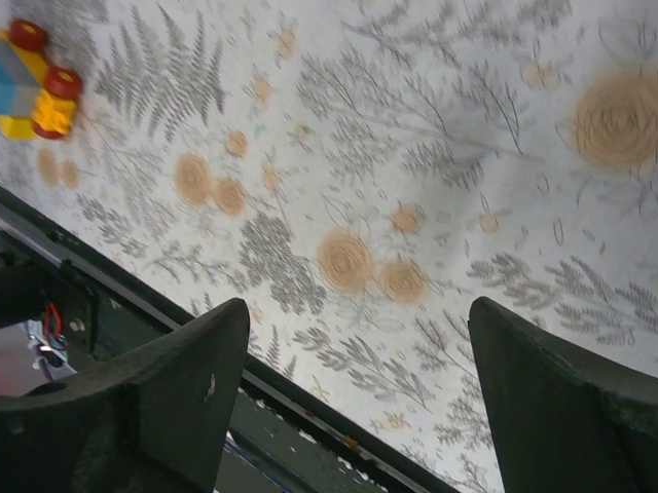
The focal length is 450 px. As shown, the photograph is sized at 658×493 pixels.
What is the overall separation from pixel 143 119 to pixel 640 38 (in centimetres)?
34.4

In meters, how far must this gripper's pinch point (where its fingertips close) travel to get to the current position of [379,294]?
0.133

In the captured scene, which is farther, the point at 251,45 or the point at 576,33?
the point at 251,45

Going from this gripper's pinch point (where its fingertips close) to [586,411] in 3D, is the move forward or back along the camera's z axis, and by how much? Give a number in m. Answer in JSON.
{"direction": "back", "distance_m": 0.081}

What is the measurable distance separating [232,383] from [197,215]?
9.72 inches

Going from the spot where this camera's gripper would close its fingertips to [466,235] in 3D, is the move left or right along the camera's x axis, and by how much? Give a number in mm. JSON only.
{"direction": "right", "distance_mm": 66}

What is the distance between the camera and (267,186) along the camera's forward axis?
1.028 ft

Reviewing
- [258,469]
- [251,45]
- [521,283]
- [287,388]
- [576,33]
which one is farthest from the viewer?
[258,469]

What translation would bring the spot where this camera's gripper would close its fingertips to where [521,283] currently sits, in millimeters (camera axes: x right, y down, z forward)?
(92, 0, 80)

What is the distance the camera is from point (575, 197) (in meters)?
0.207

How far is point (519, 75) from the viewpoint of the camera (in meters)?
0.211

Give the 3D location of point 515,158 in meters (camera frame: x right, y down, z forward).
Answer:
(0.095, -0.045, 0.219)

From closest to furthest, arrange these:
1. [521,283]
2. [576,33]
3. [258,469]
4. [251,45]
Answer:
[576,33], [521,283], [251,45], [258,469]

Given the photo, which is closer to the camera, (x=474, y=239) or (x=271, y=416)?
(x=474, y=239)

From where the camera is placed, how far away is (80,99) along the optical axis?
41.6cm

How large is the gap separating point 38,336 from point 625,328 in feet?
2.008

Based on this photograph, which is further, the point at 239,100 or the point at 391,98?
the point at 239,100

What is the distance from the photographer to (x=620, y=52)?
0.186 m

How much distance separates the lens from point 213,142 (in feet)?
1.098

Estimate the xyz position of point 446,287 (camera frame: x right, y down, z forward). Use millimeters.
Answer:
(68, 24, 254)

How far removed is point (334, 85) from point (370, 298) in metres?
0.133

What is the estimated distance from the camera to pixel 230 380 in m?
0.129

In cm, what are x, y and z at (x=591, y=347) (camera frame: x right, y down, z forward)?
(13.3, 5.2, 21.5)

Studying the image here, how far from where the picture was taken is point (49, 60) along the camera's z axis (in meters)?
0.429

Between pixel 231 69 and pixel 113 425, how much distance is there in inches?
11.23

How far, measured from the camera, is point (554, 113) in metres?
0.206

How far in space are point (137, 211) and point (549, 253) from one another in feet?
1.103
